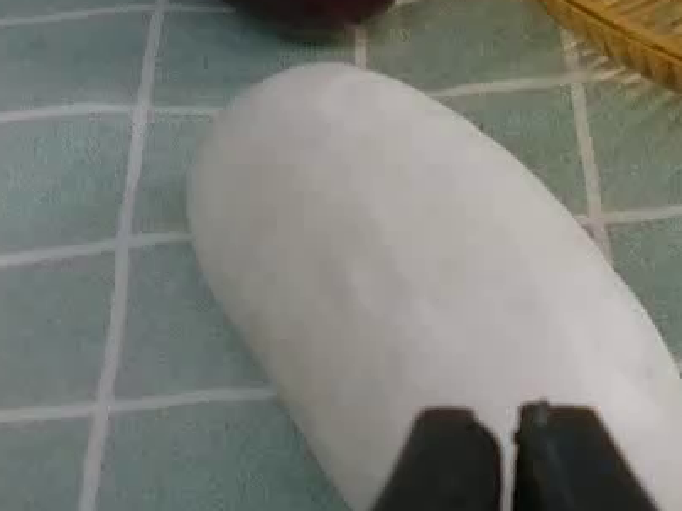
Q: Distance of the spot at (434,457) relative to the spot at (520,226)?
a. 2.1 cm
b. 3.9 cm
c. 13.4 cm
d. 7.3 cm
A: c
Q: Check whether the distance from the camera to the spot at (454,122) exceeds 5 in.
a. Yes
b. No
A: a
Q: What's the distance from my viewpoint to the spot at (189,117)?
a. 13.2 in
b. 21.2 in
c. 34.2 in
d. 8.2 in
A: a
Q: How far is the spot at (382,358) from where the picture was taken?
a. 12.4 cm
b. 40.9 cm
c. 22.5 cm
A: c
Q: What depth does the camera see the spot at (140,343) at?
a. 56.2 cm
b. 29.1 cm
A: b
